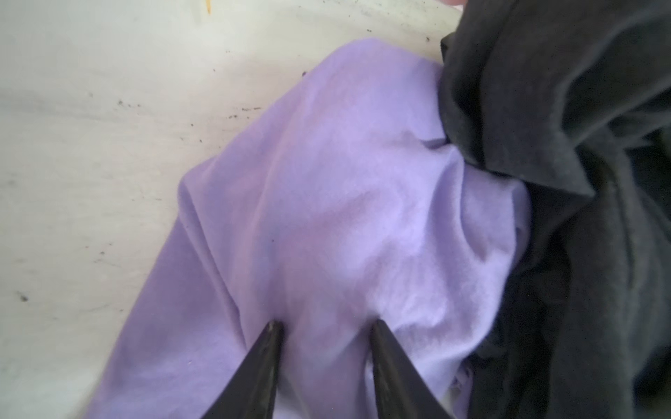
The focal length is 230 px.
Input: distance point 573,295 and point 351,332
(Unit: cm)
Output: roughly 8.2 centimeters
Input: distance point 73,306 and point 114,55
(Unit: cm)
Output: roughly 10.5 centimeters
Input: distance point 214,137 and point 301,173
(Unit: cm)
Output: roughly 6.7 centimeters
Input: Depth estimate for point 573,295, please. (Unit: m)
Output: The camera is 0.086 meters from point 573,295.
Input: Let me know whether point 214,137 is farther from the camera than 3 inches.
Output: yes
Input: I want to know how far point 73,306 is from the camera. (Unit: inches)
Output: That's 3.8 inches.
